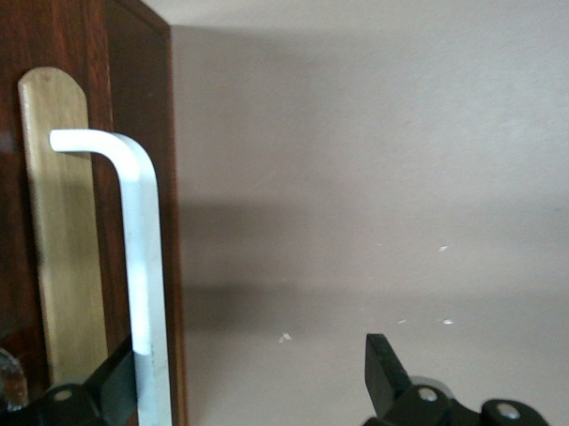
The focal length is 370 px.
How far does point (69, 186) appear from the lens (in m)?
0.14

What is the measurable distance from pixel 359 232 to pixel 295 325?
8.8 cm

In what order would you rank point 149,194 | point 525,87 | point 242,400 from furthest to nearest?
point 242,400 → point 525,87 → point 149,194

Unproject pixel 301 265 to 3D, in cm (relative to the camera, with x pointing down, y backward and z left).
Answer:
(3.9, -27.5, -1.3)

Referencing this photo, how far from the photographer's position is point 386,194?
259 mm

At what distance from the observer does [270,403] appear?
294mm

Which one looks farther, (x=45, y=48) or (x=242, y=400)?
(x=242, y=400)

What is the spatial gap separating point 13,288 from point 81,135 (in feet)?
0.19

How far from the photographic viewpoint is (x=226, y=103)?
0.877 feet

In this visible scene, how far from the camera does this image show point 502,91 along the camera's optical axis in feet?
0.79

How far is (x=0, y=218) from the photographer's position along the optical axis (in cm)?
11.7

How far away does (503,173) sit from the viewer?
0.808 feet

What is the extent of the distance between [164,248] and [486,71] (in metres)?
0.25

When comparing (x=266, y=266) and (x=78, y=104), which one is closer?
(x=78, y=104)

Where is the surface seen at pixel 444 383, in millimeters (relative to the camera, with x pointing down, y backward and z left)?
(128, -270, -120)

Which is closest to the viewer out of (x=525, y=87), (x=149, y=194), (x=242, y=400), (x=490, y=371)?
(x=149, y=194)

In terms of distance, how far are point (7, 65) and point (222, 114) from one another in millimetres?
159

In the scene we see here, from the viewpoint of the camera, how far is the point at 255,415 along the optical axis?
297mm

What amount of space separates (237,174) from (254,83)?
6.8cm

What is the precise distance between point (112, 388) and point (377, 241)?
0.20 m

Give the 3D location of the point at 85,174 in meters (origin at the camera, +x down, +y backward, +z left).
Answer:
(-0.015, -0.141, 0.078)

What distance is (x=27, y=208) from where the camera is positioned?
0.408 feet
